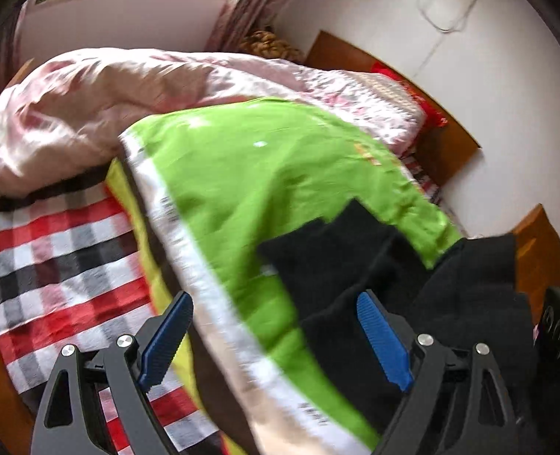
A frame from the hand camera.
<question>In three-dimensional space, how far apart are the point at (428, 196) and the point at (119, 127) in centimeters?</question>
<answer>About 132.1 cm.</answer>
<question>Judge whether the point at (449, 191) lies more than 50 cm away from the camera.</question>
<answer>Yes.</answer>
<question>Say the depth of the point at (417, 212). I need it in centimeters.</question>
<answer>About 30.8 cm.</answer>
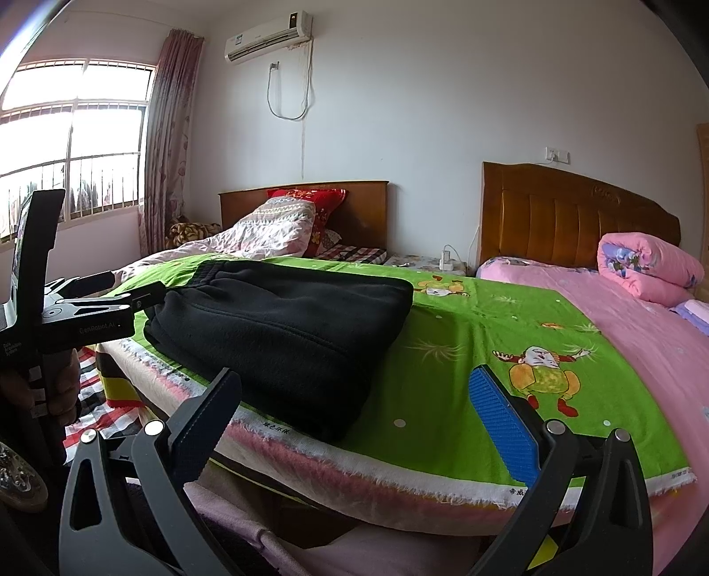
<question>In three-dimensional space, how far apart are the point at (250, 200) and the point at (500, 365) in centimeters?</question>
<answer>About 215.5 cm.</answer>
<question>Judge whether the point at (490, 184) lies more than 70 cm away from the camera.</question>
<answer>Yes.</answer>
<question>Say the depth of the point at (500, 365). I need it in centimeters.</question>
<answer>About 28.9 cm.</answer>
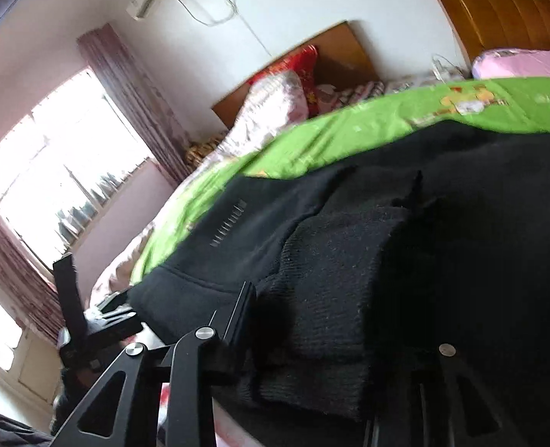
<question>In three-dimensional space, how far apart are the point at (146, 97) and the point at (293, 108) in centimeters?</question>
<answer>About 176.7 cm.</answer>
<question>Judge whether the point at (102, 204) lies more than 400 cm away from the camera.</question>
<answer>No.</answer>
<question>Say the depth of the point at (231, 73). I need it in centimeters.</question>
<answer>About 169.3 cm.</answer>
